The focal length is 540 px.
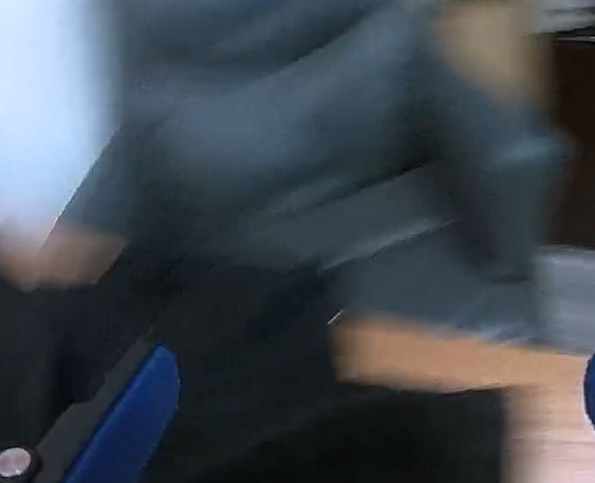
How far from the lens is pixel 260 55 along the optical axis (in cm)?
95.2

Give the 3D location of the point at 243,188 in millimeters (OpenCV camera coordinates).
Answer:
(-102, -97, 1008)

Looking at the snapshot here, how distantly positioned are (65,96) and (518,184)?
88.7 cm

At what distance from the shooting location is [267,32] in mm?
929

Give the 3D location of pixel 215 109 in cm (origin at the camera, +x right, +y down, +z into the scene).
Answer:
(-15.8, -24.3, 98.7)

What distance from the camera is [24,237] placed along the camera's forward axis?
2.227 feet

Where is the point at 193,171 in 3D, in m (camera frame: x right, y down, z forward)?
(-0.200, -0.129, 1.012)

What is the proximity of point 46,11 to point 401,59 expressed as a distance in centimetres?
72.3

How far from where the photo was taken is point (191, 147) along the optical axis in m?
1.002

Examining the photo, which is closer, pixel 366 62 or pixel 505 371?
pixel 505 371

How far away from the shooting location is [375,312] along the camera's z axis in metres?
0.826

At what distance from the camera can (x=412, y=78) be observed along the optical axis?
3.170 ft

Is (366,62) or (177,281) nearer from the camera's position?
(177,281)

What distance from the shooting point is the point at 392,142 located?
3.306 feet

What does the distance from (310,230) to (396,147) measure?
0.229 metres

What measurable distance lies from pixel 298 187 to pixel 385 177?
169 mm

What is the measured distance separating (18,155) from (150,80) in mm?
311

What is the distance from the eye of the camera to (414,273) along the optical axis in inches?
33.78

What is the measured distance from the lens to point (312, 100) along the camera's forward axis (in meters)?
0.963

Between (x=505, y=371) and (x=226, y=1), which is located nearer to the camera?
(x=505, y=371)

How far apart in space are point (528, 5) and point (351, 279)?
674 mm
